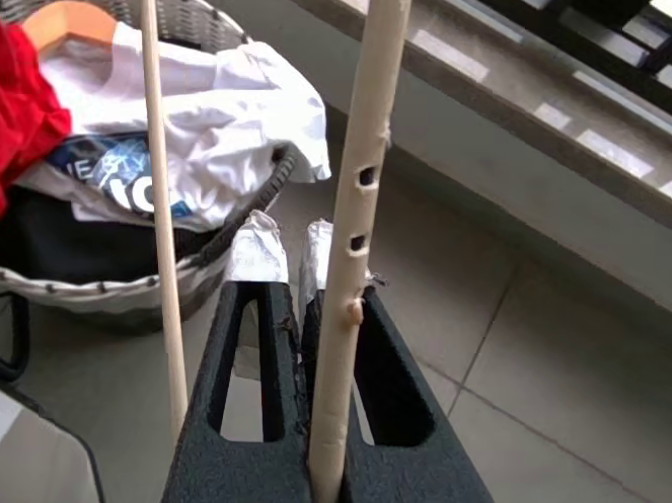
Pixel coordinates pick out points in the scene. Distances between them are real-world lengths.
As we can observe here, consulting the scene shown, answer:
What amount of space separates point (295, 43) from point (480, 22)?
0.237m

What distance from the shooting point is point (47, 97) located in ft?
1.807

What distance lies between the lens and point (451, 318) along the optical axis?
101.8 cm

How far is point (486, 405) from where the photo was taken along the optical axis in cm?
98.9

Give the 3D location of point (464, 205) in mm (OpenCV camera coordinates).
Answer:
(191, -69, 1048)

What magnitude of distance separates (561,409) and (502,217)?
296mm

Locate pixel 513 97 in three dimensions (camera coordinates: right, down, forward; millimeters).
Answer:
(206, -183, 827)

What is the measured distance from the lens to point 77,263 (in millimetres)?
572

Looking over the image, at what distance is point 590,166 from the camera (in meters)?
0.847

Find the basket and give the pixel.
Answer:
(152, 288)

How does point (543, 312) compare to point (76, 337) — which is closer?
point (76, 337)

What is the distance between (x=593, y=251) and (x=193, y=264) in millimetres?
645

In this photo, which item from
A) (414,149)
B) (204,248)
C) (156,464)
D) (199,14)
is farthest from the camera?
(414,149)

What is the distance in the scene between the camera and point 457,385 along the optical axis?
986 millimetres

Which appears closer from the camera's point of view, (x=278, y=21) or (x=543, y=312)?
(x=278, y=21)

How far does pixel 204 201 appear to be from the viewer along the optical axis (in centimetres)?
59.9

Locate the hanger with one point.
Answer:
[74,24]

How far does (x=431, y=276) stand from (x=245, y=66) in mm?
503

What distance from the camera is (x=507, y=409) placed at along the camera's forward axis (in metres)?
0.996
